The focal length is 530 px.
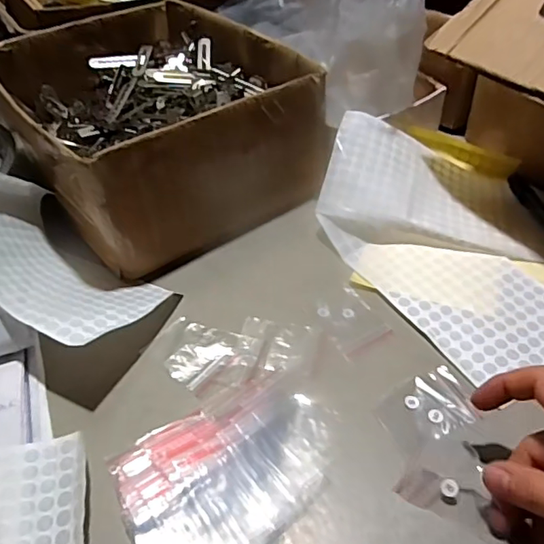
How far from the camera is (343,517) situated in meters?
0.327

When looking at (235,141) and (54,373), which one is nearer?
(54,373)

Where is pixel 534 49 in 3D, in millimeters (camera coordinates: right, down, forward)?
(214, -180, 443)

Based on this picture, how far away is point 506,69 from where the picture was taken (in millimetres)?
446

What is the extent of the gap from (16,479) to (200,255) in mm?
248

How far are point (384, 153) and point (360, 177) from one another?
0.037m

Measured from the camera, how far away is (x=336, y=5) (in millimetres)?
588

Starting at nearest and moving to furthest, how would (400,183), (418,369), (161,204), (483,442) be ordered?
(483,442)
(418,369)
(161,204)
(400,183)

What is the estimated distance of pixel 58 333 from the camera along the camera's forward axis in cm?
37.8

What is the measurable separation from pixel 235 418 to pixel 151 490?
0.073 m

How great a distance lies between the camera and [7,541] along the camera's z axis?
1.018 feet

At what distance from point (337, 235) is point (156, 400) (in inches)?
8.99

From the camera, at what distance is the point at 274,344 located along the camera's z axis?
1.398 feet

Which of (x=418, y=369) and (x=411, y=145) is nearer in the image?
(x=418, y=369)

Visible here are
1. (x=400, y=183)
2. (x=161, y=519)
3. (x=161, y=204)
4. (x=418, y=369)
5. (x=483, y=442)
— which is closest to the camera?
(x=161, y=519)

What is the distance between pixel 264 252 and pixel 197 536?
264mm

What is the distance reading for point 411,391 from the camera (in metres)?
0.389

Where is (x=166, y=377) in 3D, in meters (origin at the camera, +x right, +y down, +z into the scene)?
(-0.081, 0.082, 0.408)

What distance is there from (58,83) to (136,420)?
0.450 metres

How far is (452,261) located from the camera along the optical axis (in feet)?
1.616

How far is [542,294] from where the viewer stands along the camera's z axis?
456mm

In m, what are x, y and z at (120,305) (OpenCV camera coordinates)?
(-0.122, 0.028, 0.428)

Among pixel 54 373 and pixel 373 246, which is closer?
pixel 54 373
